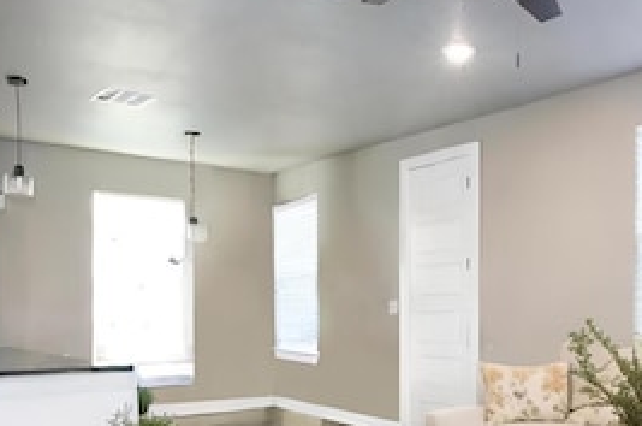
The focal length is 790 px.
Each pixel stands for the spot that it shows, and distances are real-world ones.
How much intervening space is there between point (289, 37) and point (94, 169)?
380 centimetres

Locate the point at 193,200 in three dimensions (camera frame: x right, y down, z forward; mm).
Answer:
(-1295, -102, 8208)

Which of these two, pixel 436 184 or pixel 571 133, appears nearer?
pixel 571 133

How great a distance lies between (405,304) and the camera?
677cm

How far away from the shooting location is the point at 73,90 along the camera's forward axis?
5.52 m

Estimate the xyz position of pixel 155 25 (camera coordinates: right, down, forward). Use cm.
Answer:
(-85, -96, 425)

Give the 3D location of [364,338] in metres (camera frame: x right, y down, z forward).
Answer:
(0.41, 1.18, 7.27)

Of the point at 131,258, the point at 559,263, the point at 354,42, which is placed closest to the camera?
the point at 354,42

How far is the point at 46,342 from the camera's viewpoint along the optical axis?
286 inches

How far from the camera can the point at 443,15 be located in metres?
4.06

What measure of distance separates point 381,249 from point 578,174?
2225 millimetres

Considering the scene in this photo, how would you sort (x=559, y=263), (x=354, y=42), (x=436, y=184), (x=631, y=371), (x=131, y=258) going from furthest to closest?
(x=131, y=258)
(x=436, y=184)
(x=559, y=263)
(x=354, y=42)
(x=631, y=371)

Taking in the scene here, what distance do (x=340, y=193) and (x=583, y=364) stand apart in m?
5.23

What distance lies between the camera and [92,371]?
432 cm

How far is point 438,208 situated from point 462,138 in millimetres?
609

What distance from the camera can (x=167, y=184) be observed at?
8051 mm

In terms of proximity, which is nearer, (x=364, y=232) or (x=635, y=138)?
(x=635, y=138)

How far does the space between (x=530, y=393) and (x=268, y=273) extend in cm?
467

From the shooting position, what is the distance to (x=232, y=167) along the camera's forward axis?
27.5ft

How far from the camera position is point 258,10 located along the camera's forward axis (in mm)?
4024

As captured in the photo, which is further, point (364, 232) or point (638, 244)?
point (364, 232)

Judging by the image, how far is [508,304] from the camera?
5774mm

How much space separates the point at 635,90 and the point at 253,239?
15.3ft
